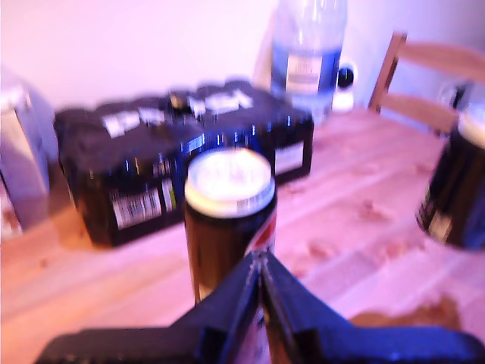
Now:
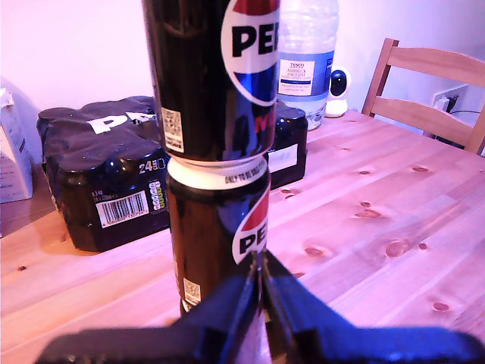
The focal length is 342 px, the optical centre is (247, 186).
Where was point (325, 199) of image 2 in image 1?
[329, 199]
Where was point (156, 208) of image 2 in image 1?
[168, 207]
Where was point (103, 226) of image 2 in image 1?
[119, 225]
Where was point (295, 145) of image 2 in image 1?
[301, 144]
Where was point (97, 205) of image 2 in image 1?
[113, 204]
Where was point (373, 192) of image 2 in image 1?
[376, 192]
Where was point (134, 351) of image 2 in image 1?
on the gripper
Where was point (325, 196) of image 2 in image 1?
[329, 195]
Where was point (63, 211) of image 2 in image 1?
[81, 210]
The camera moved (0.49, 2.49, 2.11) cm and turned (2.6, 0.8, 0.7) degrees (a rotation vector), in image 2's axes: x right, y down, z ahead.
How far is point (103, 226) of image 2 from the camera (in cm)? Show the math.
Same point in image 1: (119, 225)
Lens distortion: small
Corrected for the turn = (119, 225) rotated by (-2.6, -0.8, -0.7) degrees = (113, 243)
Parallax in y = 243 - 226 = 17 px
Pixels from centre = 243 - 186 = 57 px
Depth = (focal length · move down - pixels from centre · move ahead) / parallax = (342 · 2.49 - 57 · 2.11) / 17 = (851.58 - 120.27) / 17 = 731.31 / 17 = 43.0 cm
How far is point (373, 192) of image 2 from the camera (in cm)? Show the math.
Same point in image 1: (376, 192)
Lens distortion: small
Corrected for the turn = (376, 192) rotated by (-2.6, -0.8, -0.7) degrees = (371, 206)
Parallax in y = 206 - 192 = 14 px
Pixels from centre = 206 - 186 = 20 px
Depth = (focal length · move down - pixels from centre · move ahead) / parallax = (342 · 2.49 - 20 · 2.11) / 14 = (851.58 - 42.2) / 14 = 809.38 / 14 = 57.8 cm
